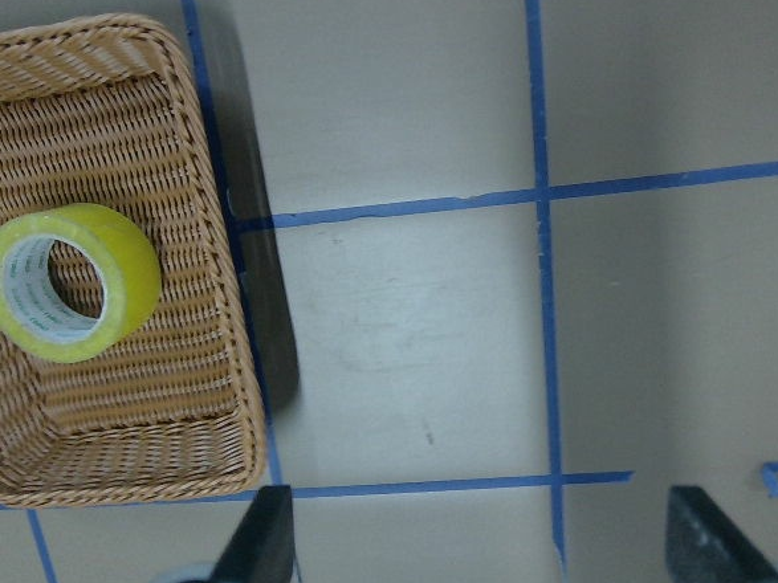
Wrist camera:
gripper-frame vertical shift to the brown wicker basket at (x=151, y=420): down by 100 millimetres
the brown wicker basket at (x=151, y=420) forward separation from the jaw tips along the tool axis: 344 millimetres
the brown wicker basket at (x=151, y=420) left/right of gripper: left
